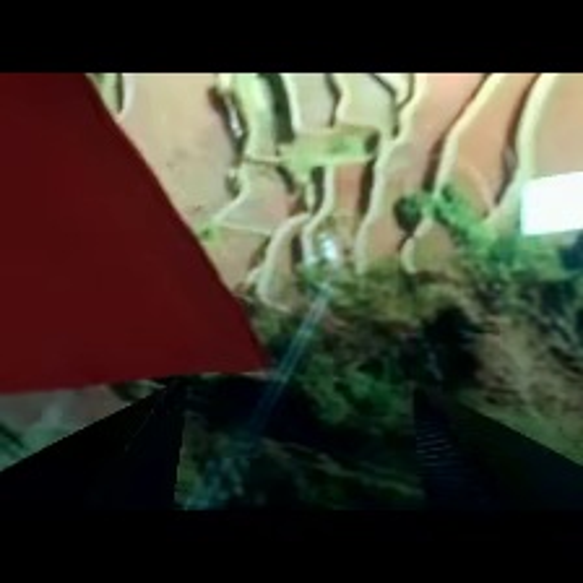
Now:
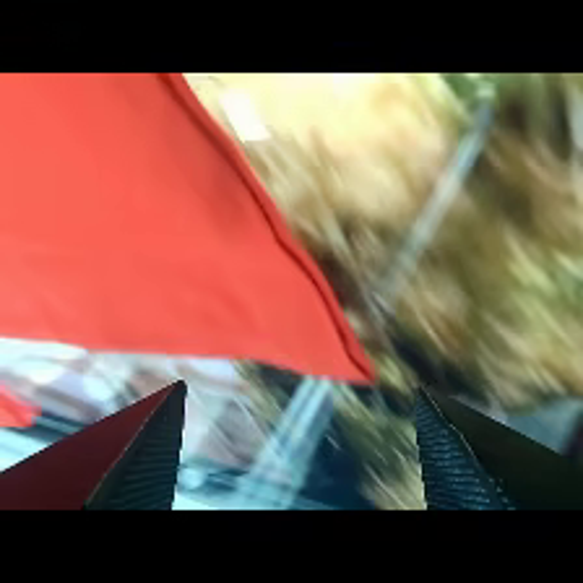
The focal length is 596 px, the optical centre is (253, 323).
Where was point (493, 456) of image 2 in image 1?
on the gripper
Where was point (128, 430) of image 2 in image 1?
on the gripper
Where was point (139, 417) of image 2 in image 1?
on the gripper
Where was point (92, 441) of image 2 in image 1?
on the gripper
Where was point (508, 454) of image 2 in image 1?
on the gripper
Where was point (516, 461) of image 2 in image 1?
on the gripper
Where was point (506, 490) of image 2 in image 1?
on the gripper
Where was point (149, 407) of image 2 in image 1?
on the gripper
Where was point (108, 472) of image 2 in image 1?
on the gripper
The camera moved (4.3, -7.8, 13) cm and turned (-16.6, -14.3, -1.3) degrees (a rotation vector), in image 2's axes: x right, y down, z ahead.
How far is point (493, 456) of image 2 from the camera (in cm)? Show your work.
In image 1: it moves with the camera, so can't triangulate
Depth by eye ≈ 13.1 cm
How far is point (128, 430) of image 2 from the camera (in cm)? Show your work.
In image 1: it moves with the camera, so can't triangulate
Depth by eye ≈ 14.0 cm
